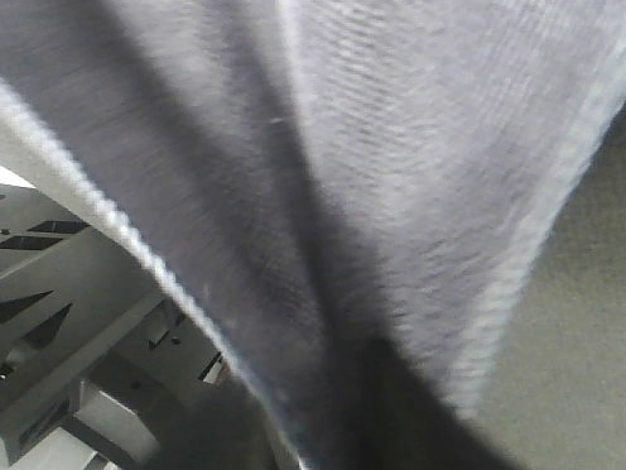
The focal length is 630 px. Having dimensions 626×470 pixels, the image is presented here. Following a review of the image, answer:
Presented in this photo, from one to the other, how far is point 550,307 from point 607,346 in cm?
1.7

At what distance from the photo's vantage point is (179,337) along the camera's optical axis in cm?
48.0

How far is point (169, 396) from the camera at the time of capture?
1.423 feet

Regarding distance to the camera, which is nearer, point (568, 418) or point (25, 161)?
point (568, 418)

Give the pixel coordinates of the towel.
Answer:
[439, 135]

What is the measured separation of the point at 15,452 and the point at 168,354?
118mm

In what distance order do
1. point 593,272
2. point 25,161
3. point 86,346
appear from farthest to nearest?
point 86,346 → point 25,161 → point 593,272

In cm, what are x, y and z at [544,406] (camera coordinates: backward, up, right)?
(-18.7, -5.0, 6.8)

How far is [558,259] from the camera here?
0.152 m

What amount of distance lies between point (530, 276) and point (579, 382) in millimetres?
39

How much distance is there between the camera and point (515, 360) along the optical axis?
18.1cm

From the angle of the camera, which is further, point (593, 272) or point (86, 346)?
point (86, 346)

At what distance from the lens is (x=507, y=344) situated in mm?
178

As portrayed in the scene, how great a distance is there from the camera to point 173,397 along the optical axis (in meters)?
0.434

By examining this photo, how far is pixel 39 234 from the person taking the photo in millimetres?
500

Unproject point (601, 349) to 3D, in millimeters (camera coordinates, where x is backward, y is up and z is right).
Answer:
(-164, -29, 74)

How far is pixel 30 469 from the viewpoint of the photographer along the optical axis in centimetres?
44.3
